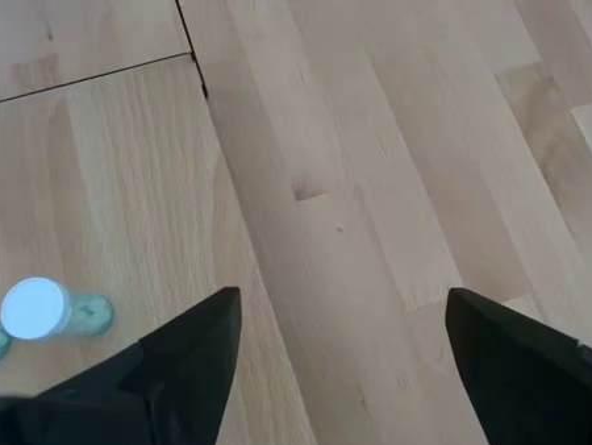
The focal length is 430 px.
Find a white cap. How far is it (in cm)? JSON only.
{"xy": [36, 314], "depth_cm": 18.2}
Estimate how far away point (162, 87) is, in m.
0.278
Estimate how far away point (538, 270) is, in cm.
31.0
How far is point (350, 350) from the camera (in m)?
0.289
